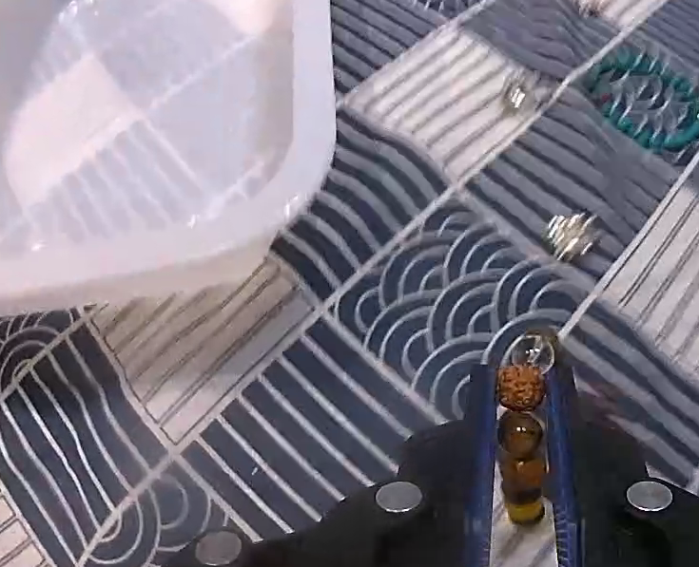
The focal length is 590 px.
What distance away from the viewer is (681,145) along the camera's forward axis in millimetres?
239

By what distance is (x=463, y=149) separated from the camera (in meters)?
0.247

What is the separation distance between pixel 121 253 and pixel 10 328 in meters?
0.116

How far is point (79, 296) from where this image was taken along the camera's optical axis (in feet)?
0.533

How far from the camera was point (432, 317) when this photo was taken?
0.216 metres

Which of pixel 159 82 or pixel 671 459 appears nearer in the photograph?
pixel 671 459

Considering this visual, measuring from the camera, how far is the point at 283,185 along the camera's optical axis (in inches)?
6.45

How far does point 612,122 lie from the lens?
0.809ft

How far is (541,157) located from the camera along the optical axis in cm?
24.2

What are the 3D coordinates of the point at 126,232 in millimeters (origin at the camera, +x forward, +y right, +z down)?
(246, -100, -20)

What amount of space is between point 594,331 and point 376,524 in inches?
6.16

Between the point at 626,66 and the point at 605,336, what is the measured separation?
0.155 m

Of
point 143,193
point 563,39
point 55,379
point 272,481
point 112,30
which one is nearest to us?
point 272,481

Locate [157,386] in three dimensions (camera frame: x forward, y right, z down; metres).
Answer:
(0.213, -0.074, 0.039)

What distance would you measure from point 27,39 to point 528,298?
1.058 ft

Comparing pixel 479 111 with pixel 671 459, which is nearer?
pixel 671 459

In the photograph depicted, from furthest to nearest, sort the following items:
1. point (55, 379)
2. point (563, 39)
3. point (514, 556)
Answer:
point (563, 39) → point (55, 379) → point (514, 556)

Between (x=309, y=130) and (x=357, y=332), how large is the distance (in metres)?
0.079

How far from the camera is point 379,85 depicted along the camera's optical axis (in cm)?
26.9

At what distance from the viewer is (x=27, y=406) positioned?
0.213 metres

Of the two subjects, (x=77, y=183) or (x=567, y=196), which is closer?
(x=567, y=196)

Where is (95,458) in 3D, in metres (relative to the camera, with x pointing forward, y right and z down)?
(0.203, -0.100, 0.066)

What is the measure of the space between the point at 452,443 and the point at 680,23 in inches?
12.10
